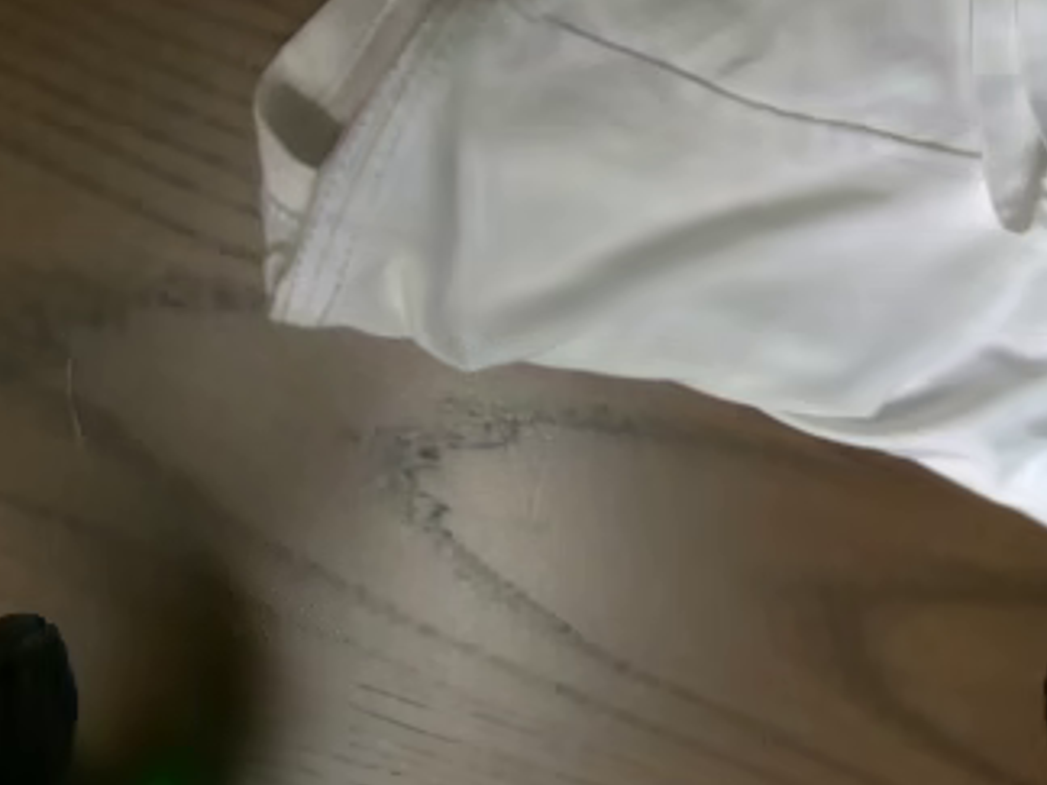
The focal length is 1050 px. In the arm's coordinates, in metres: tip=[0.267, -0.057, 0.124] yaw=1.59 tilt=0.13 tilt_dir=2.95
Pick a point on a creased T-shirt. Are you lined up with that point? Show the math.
Creased T-shirt: pixel (874, 88)
Where the gripper would land: (544, 274)
Offset right in the image ≈ 0.061 m
Offset up in the image ≈ 0.037 m
Image right, in the arm's axes = (cos(yaw), sin(yaw)) = (cos(1.59), sin(1.59)) = (-0.019, 1.000)
Image up, in the arm's axes = (-sin(yaw), cos(yaw)) = (-1.000, -0.019)
Move = offset right × image right + offset up × image up = 0.061 × (-0.019, 1.000) + 0.037 × (-1.000, -0.019) = (-0.038, 0.060) m
Goal = tip + move = (0.267, -0.057) + (-0.038, 0.060) = (0.229, 0.003) m
Length of the move = √((-0.038)² + 0.060²) = 0.071 m
Lined up (within 0.02 m)? 0.071 ≥ 0.02, so no
